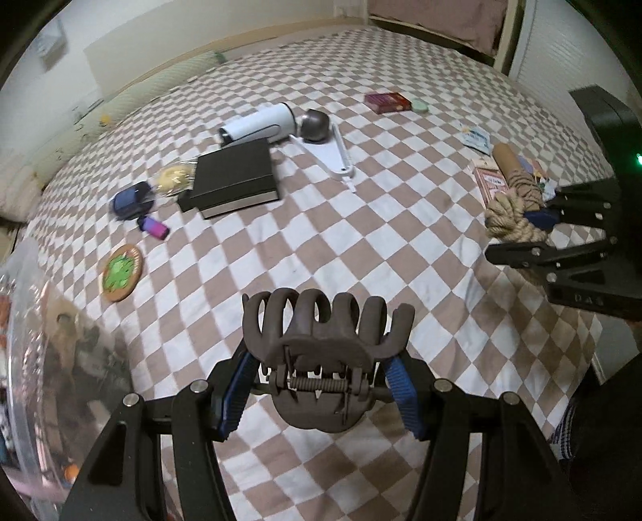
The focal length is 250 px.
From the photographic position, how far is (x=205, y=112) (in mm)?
474

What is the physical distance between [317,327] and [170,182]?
0.382m

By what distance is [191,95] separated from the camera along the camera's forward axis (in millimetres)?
554

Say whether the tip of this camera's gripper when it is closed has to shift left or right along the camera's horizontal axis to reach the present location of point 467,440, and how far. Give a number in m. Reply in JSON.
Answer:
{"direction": "right", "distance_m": 0.042}

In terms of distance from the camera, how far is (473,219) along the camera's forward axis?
0.293m

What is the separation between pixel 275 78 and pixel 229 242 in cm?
56.0

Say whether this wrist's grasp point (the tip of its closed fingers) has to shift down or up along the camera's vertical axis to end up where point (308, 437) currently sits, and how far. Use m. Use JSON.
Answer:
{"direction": "down", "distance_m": 0.119}

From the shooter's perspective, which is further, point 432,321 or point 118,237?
point 118,237

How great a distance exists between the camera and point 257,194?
311mm

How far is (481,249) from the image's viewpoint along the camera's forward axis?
0.890 ft

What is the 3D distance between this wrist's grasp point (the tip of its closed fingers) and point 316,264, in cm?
15.3

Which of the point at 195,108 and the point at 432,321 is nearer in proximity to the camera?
the point at 432,321

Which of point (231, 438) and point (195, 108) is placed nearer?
point (231, 438)

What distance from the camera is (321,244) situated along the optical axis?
0.289 meters

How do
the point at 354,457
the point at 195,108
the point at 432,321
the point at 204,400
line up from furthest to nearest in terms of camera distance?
1. the point at 195,108
2. the point at 432,321
3. the point at 354,457
4. the point at 204,400

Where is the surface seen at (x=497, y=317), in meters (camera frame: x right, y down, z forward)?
(0.209, 0.049, 0.229)

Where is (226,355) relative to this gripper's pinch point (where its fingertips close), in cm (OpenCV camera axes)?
(-9.7, 5.0, 10.7)

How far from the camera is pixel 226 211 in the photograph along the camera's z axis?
319mm

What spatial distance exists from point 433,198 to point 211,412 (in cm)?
35.3

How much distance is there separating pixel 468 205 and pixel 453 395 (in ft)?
1.081

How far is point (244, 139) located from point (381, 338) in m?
0.375

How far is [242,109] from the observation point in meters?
0.456

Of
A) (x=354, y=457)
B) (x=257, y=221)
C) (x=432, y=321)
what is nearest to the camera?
(x=354, y=457)

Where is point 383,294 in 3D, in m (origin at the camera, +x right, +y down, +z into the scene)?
(0.069, 0.021, 0.255)

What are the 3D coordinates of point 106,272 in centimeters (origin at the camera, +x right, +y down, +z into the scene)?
(-34.7, -0.4, 29.4)

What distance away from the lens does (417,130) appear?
0.391 metres

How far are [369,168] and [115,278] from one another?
0.433 m
